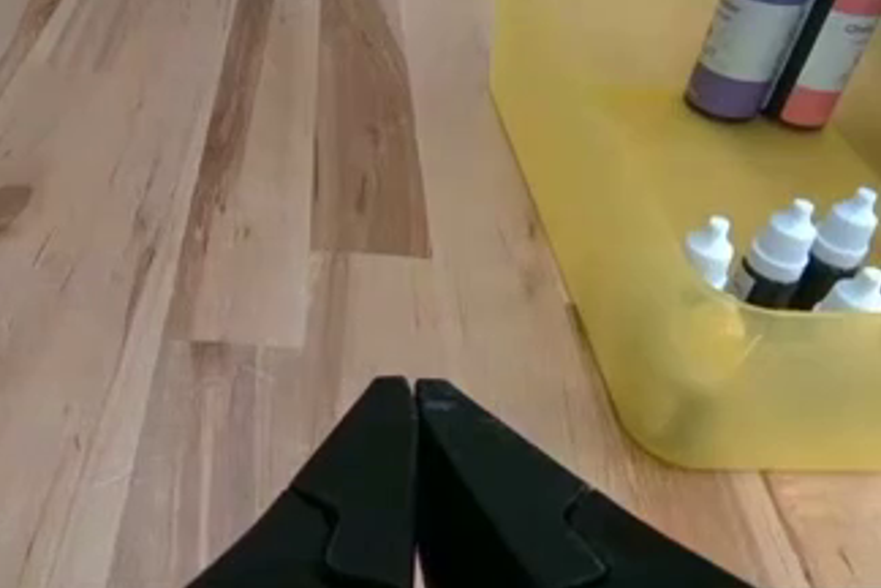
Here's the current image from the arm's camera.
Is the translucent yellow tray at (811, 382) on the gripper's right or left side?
right
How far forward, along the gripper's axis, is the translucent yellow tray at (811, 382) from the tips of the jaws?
10.6 cm
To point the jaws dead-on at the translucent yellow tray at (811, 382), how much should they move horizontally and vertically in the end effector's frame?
11.5 cm right, 5.3 cm down
